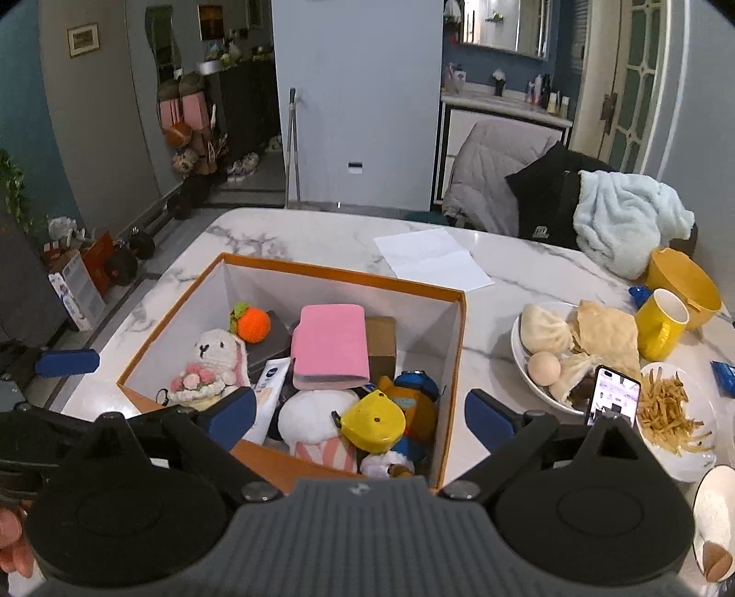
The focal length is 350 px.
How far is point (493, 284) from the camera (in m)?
0.547
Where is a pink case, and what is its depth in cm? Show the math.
Position in the image: (330, 339)
Opposite edges: (291, 347), (366, 345)
Size in the image = √((366 - 291)² + (347 - 345)²) = 75 px
Real size ≈ 7.8 cm
Depth = focal length · real size / size in the image = 350 · 7.8 / 75 = 36.4 cm
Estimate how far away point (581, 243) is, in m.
0.625
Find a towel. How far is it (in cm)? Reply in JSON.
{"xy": [626, 216], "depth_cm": 52.7}
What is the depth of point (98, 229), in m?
1.773
